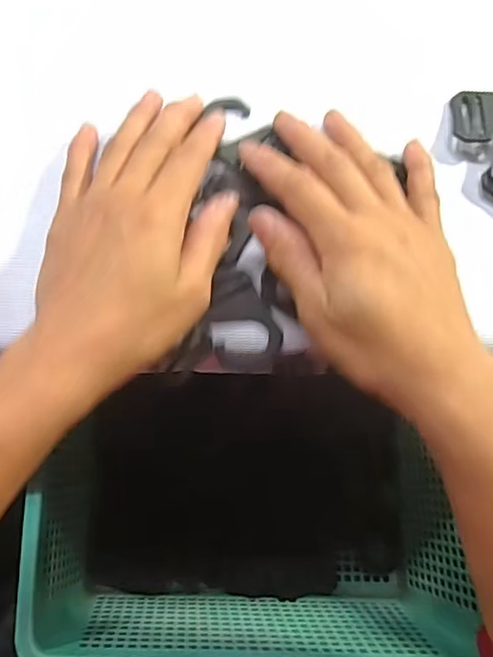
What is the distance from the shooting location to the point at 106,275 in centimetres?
22.5

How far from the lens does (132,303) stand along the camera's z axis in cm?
22.5

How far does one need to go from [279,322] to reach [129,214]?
9.1cm

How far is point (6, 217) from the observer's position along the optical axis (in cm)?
29.6

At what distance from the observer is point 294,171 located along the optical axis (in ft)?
0.867

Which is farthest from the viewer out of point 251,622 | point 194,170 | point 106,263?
point 251,622

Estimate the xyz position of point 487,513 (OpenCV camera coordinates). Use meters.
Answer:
(0.100, 0.078, 0.249)

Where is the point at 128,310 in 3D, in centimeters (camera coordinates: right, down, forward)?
(-4.9, -0.7, 22.4)

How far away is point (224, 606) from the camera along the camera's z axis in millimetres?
418

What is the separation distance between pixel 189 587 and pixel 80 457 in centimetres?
13.2

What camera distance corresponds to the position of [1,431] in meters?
0.209

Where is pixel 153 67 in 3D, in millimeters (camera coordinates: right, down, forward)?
(-58, -161, 336)

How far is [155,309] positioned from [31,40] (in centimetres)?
20.1

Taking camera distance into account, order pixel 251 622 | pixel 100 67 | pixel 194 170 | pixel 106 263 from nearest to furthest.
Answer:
1. pixel 106 263
2. pixel 194 170
3. pixel 100 67
4. pixel 251 622

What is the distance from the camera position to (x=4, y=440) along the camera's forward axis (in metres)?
0.210

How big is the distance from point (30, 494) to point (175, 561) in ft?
0.464

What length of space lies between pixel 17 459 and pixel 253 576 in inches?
11.12

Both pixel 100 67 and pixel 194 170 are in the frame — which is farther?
pixel 100 67

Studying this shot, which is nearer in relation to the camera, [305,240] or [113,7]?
[305,240]

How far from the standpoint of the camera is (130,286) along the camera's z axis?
0.738 feet

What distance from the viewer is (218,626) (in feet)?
1.265

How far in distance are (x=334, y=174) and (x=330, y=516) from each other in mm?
296

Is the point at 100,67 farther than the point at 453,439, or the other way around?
the point at 100,67
